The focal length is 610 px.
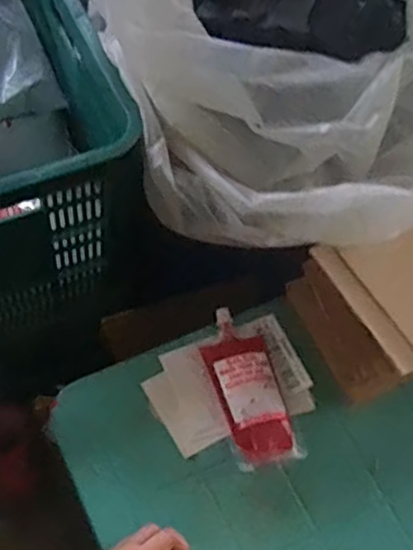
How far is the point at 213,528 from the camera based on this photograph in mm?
644

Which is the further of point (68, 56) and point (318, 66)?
point (68, 56)

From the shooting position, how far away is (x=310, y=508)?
657mm

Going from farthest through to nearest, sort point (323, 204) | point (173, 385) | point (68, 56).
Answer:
point (68, 56)
point (173, 385)
point (323, 204)

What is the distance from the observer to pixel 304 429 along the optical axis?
70.9 centimetres

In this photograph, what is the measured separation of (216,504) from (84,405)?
18.6cm

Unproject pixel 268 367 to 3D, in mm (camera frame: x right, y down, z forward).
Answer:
(69, 110, 715)

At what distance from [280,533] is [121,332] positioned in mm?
337

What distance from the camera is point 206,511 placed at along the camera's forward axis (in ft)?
2.14

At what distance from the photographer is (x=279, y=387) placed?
2.344ft

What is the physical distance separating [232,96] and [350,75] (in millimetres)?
116

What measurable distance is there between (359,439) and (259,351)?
149mm

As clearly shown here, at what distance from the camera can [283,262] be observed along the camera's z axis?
0.85m

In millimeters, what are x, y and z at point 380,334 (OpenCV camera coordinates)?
(165, 63, 627)

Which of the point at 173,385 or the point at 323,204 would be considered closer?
the point at 323,204

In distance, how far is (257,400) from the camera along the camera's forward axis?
0.69 metres

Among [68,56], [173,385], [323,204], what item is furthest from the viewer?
[68,56]

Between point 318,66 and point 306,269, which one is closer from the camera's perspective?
point 318,66

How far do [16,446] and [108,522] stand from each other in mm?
423

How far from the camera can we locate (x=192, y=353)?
0.72 meters

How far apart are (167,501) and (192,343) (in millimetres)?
189

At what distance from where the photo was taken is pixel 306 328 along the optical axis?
757 mm

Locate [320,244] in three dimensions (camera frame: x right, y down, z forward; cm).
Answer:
(11.2, -2.5, 66.3)
